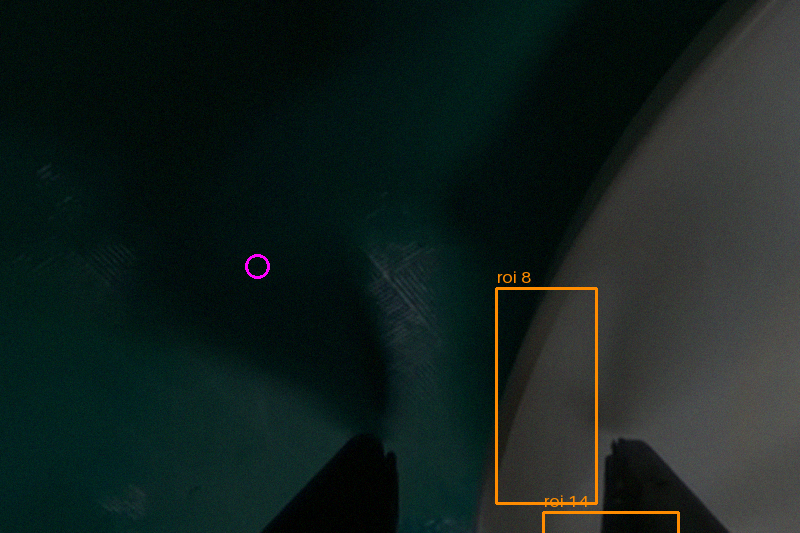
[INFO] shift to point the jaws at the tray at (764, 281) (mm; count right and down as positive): (32, -23)
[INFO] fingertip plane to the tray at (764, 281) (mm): 7
